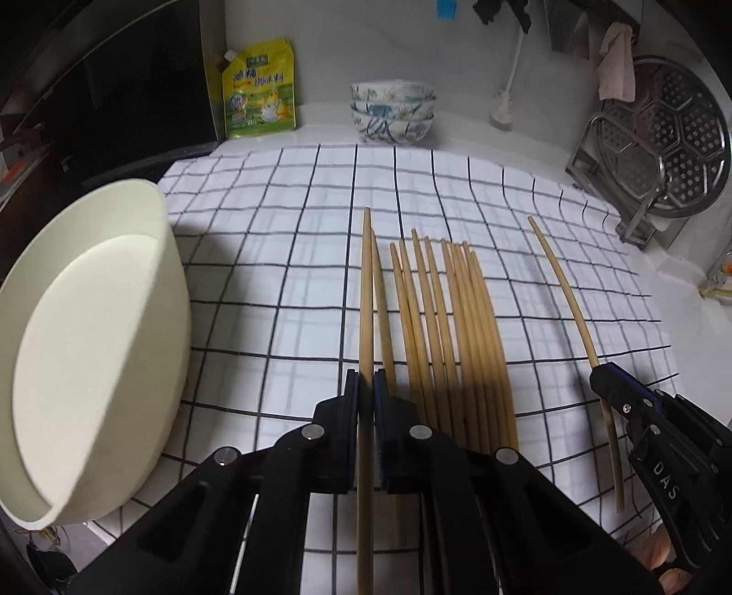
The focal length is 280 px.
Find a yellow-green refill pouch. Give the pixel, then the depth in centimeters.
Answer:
[259, 89], 33.1 centimeters

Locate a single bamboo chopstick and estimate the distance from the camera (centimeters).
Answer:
(366, 293), 15.5 centimeters

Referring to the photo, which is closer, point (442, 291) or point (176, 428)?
point (176, 428)

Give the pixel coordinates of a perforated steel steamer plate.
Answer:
[672, 141]

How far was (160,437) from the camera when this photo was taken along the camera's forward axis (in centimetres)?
11.2

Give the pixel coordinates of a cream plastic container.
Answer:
(92, 347)

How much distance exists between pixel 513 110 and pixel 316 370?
1.723 ft

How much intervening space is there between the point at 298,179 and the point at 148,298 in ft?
0.769

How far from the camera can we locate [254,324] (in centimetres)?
18.4

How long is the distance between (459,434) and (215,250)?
9.42 inches

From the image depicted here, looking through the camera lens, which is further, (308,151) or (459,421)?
(308,151)

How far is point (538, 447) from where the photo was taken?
143mm

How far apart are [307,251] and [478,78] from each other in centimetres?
42.4

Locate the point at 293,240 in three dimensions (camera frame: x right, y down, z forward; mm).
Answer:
(-63, -58, 233)

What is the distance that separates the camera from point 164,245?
4.53 inches

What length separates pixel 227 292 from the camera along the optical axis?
0.197 m

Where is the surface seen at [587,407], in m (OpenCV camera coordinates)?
(0.173, 0.078, 0.158)

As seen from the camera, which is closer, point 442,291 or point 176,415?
point 176,415

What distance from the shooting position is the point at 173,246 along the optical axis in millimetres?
138

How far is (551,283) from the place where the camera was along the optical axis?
0.228 m

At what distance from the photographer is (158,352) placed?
0.355 ft
